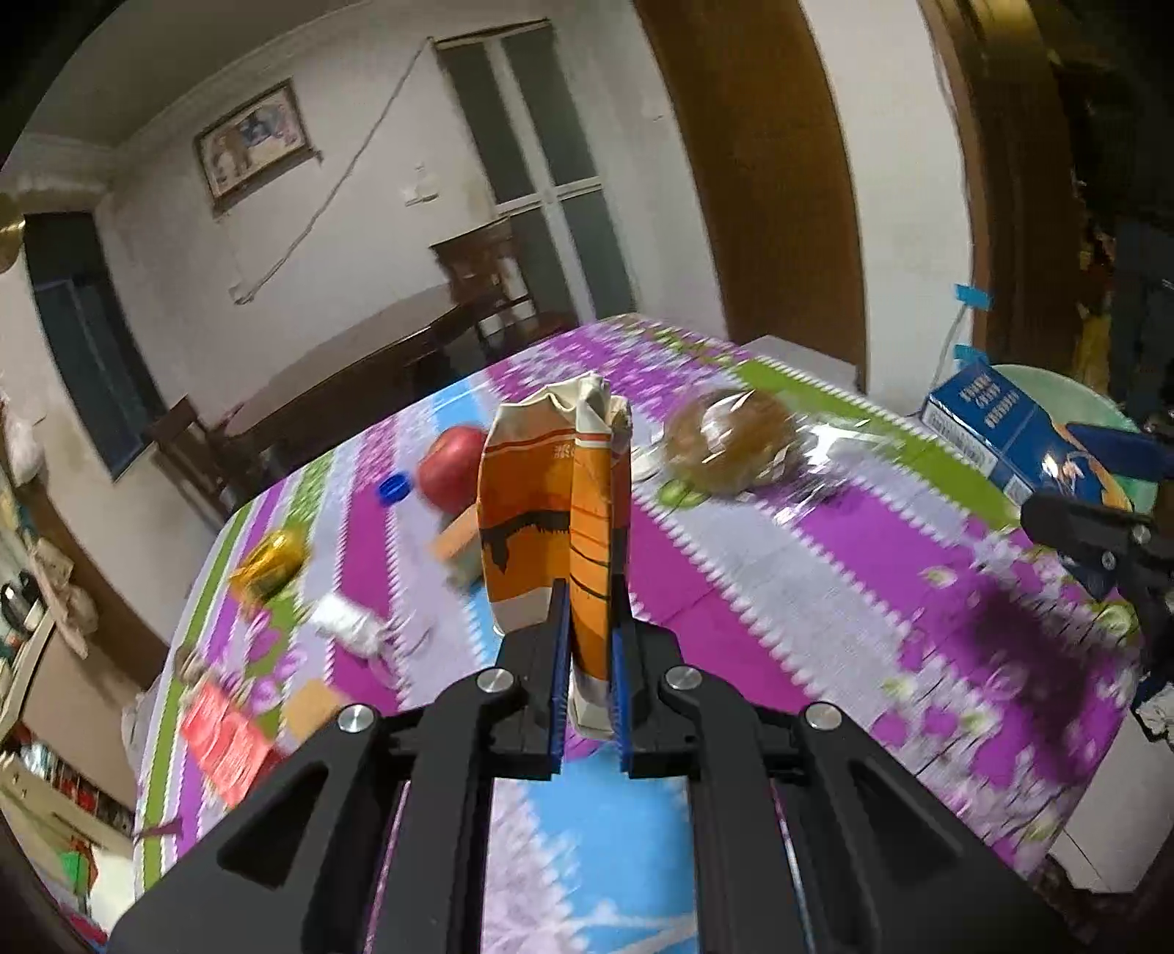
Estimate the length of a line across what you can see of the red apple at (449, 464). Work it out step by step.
True size: about 6.6 cm
Edge pixels: (441, 510), (457, 425)
Size in pixels = sqrt((457 - 441)^2 + (510 - 425)^2) = 86 px
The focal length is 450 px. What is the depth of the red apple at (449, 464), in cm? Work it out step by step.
Depth = focal length * true size / size in pixels = 450 * 6.6 / 86 = 34.5 cm
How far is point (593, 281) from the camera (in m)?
2.441
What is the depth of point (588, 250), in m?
2.333
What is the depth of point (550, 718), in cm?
6.8
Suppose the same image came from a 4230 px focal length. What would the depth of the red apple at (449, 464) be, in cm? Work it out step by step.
Depth = focal length * true size / size in pixels = 4230 * 6.6 / 86 = 324.6 cm
